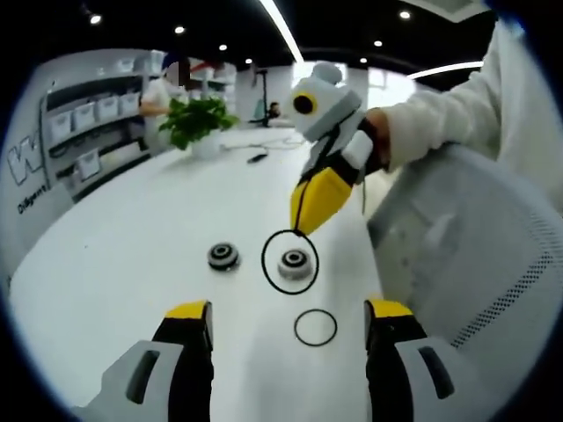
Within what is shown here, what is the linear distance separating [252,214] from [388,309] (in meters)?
0.30

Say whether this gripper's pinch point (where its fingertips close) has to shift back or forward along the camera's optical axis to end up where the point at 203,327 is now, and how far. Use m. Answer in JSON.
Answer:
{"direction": "back", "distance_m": 0.041}

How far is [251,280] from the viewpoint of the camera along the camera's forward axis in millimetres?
220

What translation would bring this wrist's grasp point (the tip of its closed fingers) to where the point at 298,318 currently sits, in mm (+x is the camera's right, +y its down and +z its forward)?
(10, 50, 60)

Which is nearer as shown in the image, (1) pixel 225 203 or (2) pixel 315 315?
(2) pixel 315 315

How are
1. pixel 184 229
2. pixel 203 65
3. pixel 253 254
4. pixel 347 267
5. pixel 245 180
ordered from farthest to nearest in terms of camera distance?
pixel 203 65
pixel 245 180
pixel 184 229
pixel 253 254
pixel 347 267

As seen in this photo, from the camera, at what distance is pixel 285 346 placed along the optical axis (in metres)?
0.15

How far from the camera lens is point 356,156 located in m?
0.13

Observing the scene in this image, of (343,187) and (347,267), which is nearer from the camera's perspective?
(343,187)

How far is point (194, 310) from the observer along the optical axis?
87 mm

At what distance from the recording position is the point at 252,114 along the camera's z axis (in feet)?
15.09

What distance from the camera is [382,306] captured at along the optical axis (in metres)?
0.09

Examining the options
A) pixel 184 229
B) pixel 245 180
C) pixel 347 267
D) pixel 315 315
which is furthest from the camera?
pixel 245 180

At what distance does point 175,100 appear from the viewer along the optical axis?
0.58 m

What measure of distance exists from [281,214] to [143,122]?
2996mm

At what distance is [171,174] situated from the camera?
0.60m

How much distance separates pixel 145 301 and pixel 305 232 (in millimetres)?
226

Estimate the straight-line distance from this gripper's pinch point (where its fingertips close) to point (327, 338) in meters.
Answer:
0.08

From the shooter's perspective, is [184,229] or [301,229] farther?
[184,229]

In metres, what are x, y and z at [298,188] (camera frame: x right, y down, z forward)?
(0.011, -0.023, 0.159)

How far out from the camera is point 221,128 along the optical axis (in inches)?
28.39

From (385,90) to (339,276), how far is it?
5.74 metres

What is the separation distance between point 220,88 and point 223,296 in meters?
4.53

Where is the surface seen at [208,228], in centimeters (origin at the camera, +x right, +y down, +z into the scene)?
(-14.0, 2.2, 31.5)

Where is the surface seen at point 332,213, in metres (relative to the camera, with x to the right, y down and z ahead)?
(0.034, -0.002, 0.131)

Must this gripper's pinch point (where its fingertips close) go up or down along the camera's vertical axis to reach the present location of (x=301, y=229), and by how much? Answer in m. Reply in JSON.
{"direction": "up", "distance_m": 0.050}

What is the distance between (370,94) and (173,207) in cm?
555.9
